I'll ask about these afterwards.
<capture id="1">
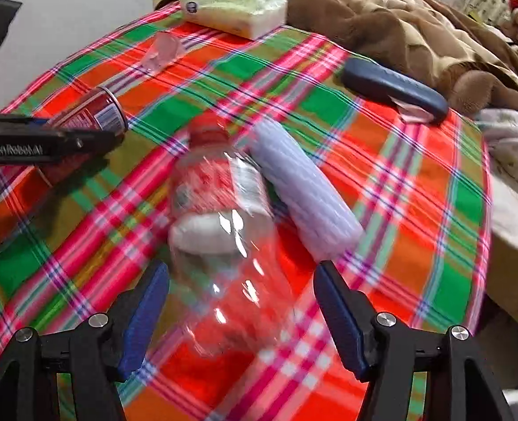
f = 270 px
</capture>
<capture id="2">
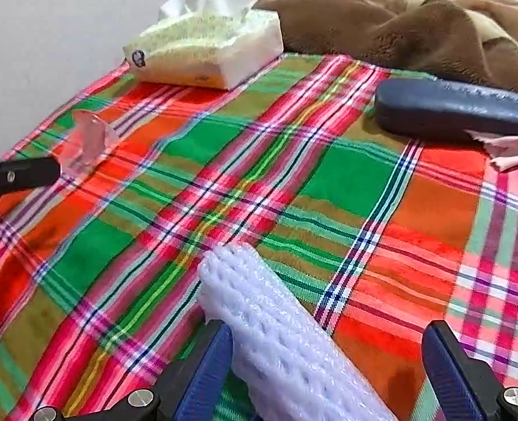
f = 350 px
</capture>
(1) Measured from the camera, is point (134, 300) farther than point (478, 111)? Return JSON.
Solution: {"result": false}
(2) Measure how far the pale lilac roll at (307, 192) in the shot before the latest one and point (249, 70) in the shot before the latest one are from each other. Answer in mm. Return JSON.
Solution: {"result_mm": 176}
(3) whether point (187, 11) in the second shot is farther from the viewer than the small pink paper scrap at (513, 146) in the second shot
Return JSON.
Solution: {"result": true}
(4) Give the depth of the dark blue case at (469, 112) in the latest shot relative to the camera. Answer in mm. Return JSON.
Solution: {"result_mm": 187}
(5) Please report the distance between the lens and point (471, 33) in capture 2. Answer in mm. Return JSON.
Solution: {"result_mm": 333}
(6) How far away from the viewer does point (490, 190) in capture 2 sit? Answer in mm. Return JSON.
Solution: {"result_mm": 168}
